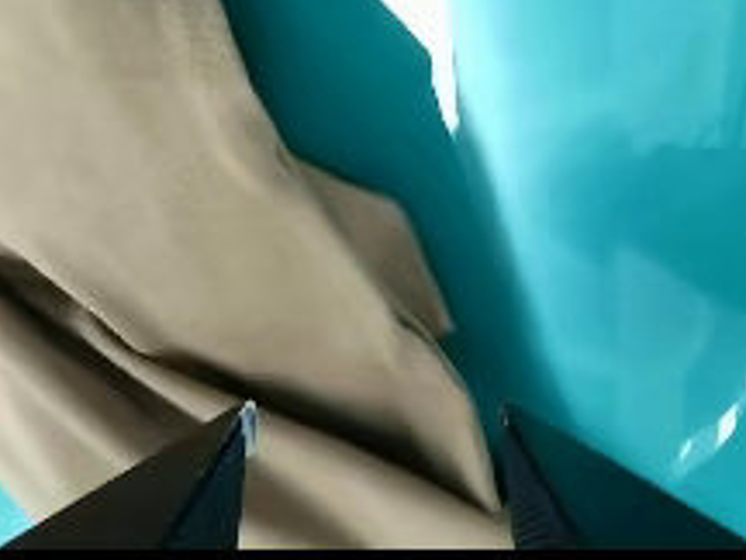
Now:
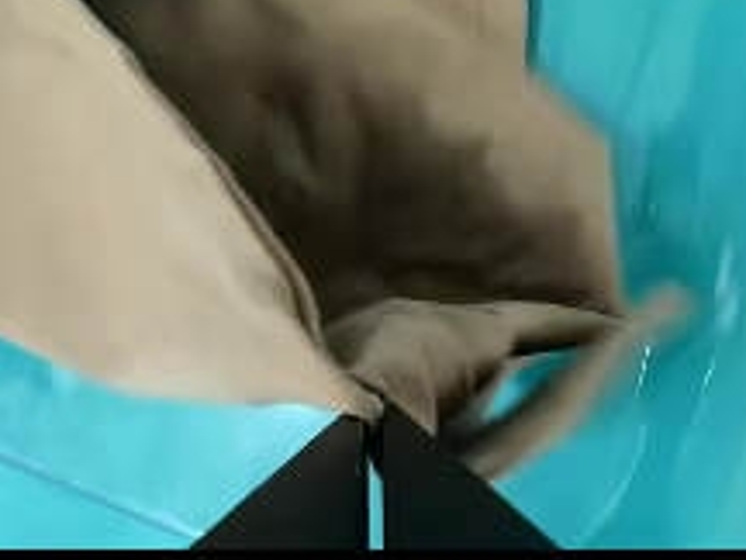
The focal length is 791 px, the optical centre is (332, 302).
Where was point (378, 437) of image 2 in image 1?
on the gripper
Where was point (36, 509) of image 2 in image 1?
out of view
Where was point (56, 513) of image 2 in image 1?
out of view
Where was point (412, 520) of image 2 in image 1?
on the gripper
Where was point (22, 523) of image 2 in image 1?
out of view
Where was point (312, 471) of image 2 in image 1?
on the gripper
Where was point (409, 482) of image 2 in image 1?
on the gripper
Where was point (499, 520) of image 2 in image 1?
on the gripper
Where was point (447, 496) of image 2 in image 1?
on the gripper
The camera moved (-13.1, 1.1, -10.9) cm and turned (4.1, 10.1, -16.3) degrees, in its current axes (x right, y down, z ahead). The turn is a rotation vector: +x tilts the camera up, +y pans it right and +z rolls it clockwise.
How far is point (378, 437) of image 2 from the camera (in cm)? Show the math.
In image 1: it moves with the camera, so can't triangulate
Depth by eye ≈ 14.8 cm
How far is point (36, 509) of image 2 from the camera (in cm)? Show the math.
In image 1: out of view, so can't triangulate
Depth by eye ≈ 48.1 cm
